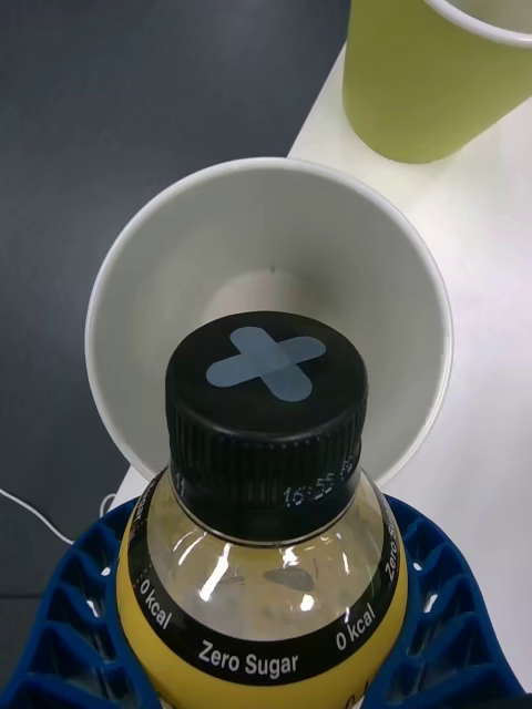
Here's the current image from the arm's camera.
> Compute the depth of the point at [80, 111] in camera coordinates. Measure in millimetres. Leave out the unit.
1198
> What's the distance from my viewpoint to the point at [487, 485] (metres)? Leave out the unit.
0.473
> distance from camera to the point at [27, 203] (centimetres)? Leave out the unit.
122.1
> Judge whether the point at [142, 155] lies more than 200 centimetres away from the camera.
No.
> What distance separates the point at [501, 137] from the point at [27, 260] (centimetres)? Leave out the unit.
120.5
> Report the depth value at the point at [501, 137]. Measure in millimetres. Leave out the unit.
457
